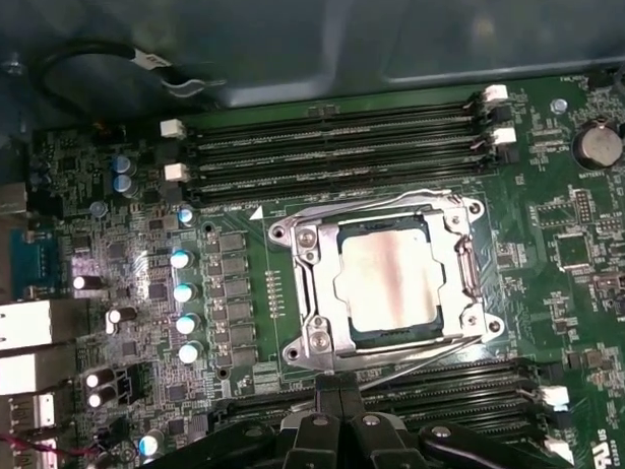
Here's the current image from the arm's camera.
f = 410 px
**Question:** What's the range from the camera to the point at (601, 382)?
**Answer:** 185 millimetres

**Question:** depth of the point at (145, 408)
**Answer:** 177 millimetres

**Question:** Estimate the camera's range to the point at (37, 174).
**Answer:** 182 millimetres

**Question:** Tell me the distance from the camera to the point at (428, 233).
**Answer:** 185 millimetres

